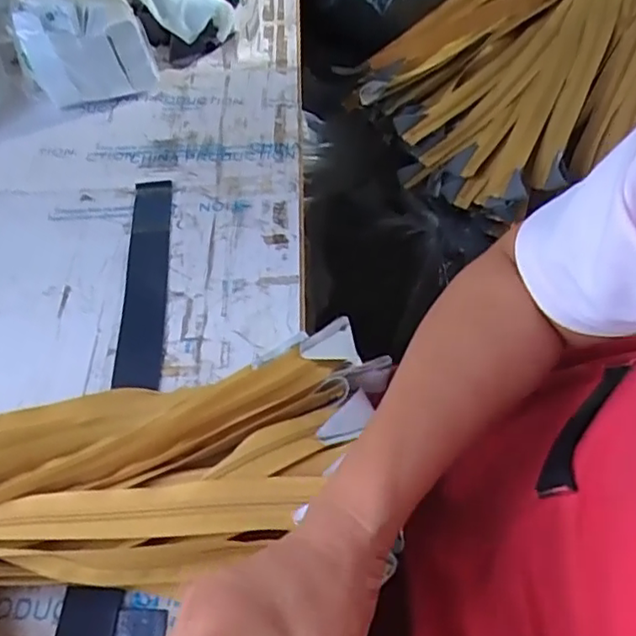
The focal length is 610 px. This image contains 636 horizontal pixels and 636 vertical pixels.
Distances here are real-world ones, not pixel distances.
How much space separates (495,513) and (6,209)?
0.534 m

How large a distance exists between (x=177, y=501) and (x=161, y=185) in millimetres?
354

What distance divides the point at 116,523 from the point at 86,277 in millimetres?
260

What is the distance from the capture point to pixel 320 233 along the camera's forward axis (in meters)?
0.886

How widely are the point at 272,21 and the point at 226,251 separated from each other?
1.343 ft

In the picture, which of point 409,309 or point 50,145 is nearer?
point 50,145

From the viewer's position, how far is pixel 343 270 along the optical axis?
2.961ft

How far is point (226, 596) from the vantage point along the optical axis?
0.861 feet

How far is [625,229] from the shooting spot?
30.5cm

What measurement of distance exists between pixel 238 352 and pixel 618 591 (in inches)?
12.02

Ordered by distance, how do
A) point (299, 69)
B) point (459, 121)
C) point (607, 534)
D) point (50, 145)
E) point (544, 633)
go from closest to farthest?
point (607, 534) < point (544, 633) < point (50, 145) < point (299, 69) < point (459, 121)

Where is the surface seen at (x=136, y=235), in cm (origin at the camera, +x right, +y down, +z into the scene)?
(-17.6, -8.0, 58.0)

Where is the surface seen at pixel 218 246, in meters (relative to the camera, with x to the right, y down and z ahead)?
(-0.095, -0.069, 0.576)

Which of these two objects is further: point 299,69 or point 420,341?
point 299,69

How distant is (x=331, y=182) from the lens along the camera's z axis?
885mm

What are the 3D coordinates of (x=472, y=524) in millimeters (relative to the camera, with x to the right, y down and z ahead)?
(107, 144, 434)

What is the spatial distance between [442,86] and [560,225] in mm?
571

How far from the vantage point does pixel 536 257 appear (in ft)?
1.203

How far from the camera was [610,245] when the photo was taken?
31.8cm

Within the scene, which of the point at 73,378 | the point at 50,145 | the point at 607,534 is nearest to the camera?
the point at 607,534

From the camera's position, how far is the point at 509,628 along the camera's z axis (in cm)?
40.0

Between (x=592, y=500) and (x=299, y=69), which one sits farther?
(x=299, y=69)

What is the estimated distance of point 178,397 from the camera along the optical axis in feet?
1.469
